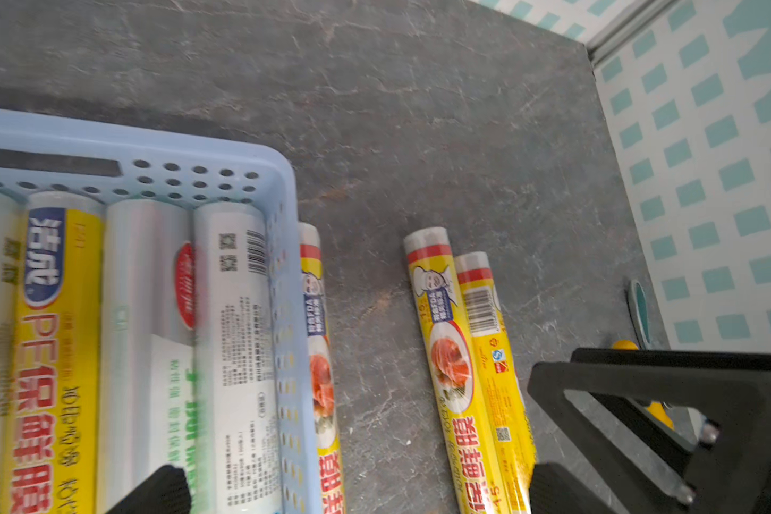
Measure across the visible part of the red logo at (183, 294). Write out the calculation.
True size: about 4.5 cm
Edges: (183, 245), (184, 323)
Size in the image = sqrt((184 - 183)^2 + (323 - 245)^2) = 78 px
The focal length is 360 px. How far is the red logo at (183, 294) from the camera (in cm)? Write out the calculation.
Distance from the camera = focal length * true size / size in the image = 360 * 4.5 / 78 = 20.8 cm
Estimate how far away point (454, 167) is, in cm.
39.1
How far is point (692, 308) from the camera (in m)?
0.514
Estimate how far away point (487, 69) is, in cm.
45.6
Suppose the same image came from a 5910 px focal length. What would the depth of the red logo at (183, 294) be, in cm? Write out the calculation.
Distance from the camera = focal length * true size / size in the image = 5910 * 4.5 / 78 = 341.0 cm
